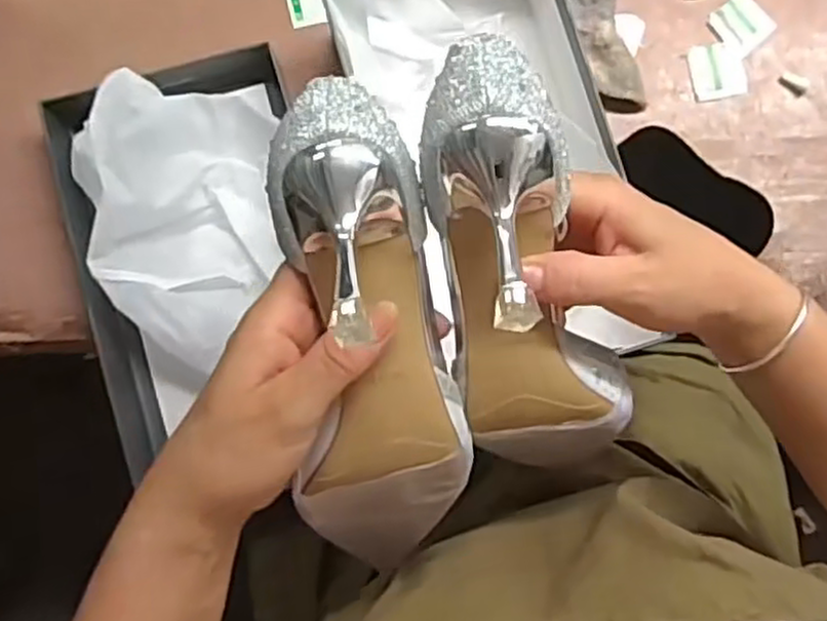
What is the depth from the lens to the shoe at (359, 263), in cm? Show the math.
Edges: (350, 79), (391, 571)
True span across the view ≈ 20.1 cm
Apparent span = sqrt((391 - 350)^2 + (571 - 79)^2) = 494 px
Focal length ≈ 770 px
Depth = focal length * true span / apparent span = 770 * 20.1 / 494 = 31.3 cm
